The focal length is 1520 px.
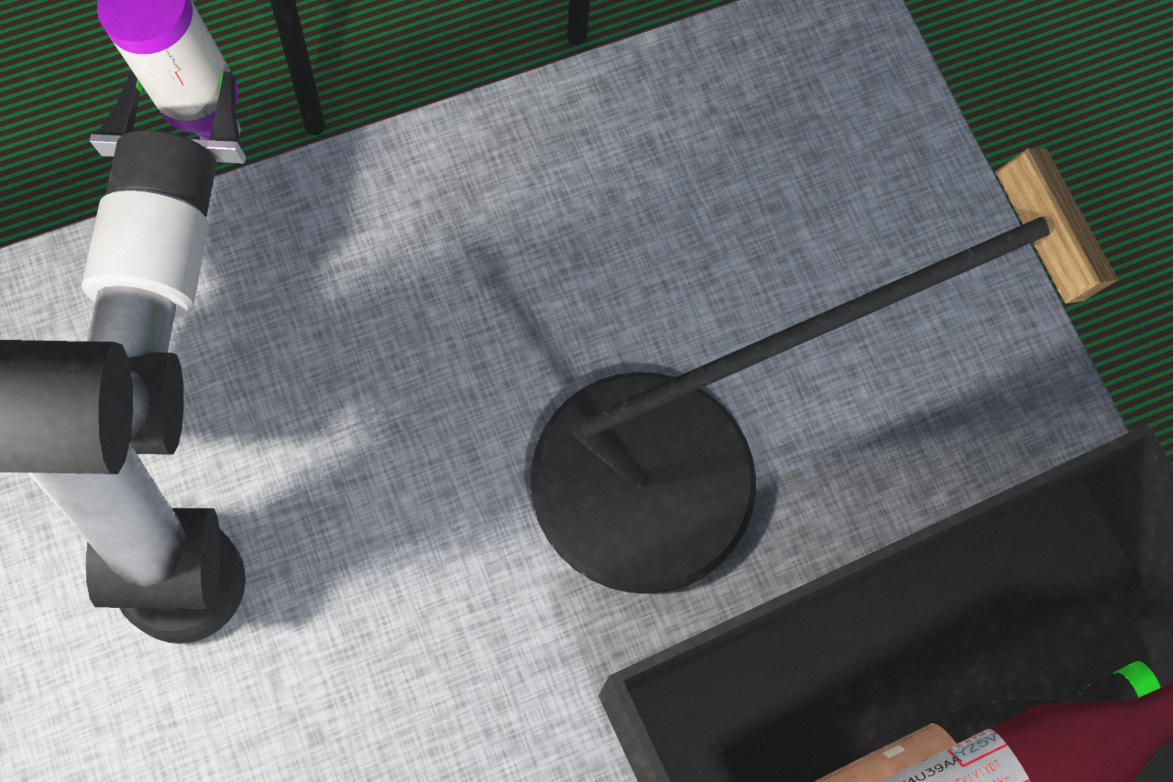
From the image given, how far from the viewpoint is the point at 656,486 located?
1094mm

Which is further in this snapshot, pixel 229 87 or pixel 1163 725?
pixel 229 87

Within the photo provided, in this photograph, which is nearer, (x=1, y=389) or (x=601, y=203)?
(x=1, y=389)

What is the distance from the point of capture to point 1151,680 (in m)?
1.032

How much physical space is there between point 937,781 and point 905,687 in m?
0.170

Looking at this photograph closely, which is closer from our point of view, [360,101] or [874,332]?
[874,332]

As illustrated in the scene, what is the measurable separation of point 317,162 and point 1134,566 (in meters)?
0.682

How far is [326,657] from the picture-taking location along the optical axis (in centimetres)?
106.4

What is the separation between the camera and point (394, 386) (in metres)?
1.125

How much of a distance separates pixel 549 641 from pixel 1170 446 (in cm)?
118.7

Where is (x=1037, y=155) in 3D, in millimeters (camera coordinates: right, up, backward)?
(264, 138, -891)

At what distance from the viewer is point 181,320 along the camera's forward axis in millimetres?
1132

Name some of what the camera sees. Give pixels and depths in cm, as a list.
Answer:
- bottle [169, 58]: 97.6 cm

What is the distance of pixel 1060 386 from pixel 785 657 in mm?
300

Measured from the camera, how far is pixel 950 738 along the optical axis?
39.39 inches

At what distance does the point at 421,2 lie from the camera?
2.101 m

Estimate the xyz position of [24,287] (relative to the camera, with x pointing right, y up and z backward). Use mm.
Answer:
(-419, 77, -1134)

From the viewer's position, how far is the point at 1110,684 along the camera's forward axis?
1.034 m
